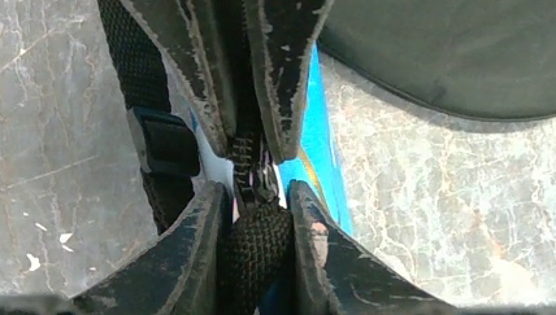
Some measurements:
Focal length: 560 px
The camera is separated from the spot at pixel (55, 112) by 36.2cm.
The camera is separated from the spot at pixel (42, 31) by 36.7cm.
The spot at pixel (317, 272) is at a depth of 8.7cm.
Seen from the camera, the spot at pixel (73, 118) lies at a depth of 36.1cm.
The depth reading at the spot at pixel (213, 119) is 10.7cm.
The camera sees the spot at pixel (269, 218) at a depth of 11.4cm.
